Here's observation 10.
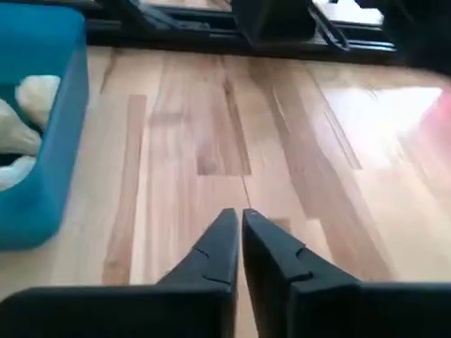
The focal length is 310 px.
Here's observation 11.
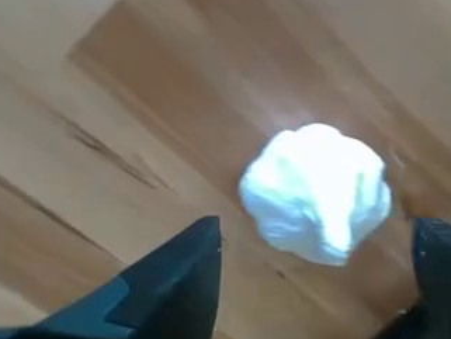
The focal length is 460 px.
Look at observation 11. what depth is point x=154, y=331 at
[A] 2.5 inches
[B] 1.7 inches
A
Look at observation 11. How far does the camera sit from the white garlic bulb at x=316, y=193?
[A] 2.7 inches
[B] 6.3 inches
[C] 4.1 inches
B
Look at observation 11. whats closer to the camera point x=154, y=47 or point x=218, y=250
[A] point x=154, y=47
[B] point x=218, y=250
B
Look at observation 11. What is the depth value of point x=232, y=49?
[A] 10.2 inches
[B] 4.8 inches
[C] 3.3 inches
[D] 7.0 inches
D
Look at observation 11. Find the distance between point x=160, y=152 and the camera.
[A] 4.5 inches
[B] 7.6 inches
B
